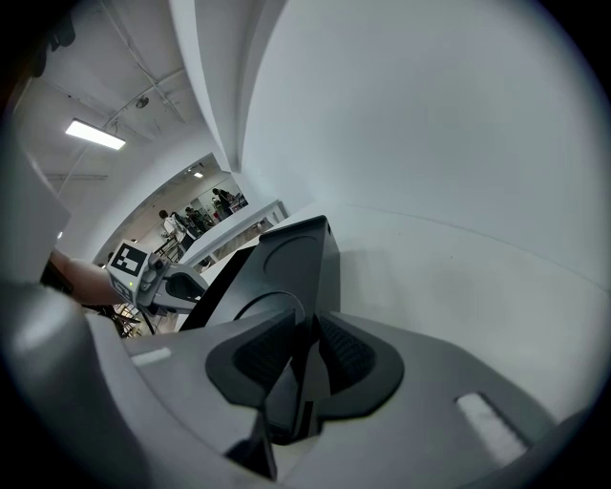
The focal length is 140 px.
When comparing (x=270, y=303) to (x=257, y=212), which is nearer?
(x=270, y=303)

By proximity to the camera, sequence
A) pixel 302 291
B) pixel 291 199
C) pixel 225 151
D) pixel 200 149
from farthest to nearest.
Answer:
1. pixel 200 149
2. pixel 225 151
3. pixel 291 199
4. pixel 302 291

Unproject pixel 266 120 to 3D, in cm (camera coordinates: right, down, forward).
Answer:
(-17.4, -52.0, 49.4)

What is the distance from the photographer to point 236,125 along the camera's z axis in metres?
0.843

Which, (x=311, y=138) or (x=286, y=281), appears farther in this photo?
(x=311, y=138)

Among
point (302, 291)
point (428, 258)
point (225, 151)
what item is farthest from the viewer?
point (225, 151)

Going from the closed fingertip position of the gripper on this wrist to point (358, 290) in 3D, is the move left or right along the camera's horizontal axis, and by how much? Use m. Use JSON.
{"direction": "right", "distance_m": 0.078}

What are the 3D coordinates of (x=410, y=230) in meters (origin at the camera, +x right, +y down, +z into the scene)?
(0.185, -0.022, 0.228)

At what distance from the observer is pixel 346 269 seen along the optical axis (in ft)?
0.759

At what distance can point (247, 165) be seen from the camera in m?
1.420

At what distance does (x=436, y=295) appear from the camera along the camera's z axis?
0.130m

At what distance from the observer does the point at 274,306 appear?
5.28 inches

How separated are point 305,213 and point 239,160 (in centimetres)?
189.3

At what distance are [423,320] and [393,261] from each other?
9.7 centimetres

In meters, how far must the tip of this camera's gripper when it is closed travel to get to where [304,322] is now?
0.017

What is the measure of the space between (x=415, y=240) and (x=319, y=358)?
223 mm

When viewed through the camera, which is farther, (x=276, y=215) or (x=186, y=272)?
(x=276, y=215)

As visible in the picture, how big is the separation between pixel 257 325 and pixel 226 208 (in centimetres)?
447.5

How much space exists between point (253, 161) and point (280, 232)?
3.928 ft

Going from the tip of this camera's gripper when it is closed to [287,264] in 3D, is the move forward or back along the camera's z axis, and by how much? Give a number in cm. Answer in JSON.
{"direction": "forward", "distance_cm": 6.3}

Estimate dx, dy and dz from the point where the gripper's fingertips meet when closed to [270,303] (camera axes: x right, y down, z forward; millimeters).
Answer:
(-30, 8, 31)

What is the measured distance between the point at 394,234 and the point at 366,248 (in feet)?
0.200

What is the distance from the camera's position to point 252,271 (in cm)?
18.4

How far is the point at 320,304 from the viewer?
12.6 cm

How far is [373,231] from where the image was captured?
27.5 cm

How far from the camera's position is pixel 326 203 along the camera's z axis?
498mm

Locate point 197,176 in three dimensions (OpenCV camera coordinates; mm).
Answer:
(-3294, -1986, 3459)
